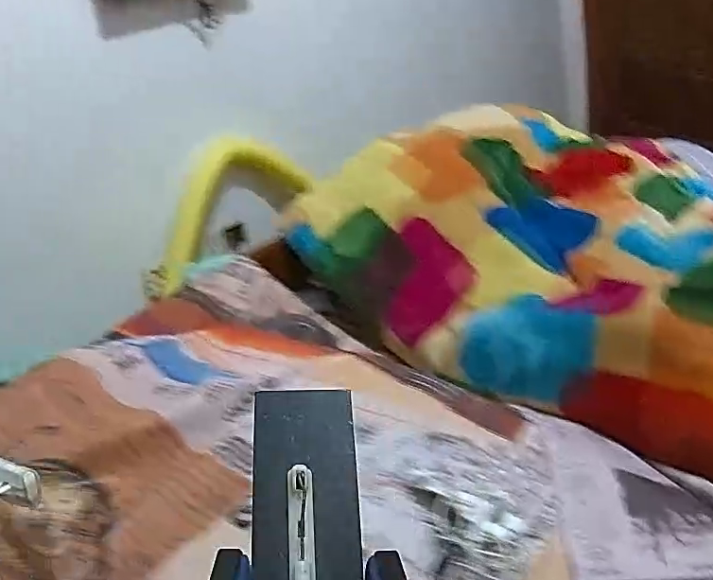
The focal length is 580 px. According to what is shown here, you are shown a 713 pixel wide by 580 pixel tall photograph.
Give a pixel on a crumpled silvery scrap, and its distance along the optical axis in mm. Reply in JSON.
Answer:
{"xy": [456, 518], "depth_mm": 403}

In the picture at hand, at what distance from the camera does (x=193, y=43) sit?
1323mm

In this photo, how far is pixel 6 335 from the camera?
3.769ft

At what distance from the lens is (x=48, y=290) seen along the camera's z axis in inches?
47.47

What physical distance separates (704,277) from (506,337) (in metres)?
0.227

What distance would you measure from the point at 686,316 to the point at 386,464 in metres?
0.319

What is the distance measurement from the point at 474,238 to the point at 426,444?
0.363m

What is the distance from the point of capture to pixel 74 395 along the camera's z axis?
0.554 meters

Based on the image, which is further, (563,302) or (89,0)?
(89,0)

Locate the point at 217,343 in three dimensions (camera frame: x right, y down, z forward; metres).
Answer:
(-0.162, 0.061, 0.665)

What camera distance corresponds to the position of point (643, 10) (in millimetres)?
2310

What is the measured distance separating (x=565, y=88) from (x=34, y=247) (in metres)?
2.525

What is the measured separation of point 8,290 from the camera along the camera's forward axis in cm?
113.6

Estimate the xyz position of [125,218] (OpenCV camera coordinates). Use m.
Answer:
(-0.537, -0.189, 1.310)

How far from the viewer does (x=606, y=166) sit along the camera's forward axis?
2.862 ft

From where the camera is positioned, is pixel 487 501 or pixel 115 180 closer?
pixel 487 501

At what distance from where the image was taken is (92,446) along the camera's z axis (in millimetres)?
492

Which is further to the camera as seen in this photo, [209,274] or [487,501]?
[209,274]
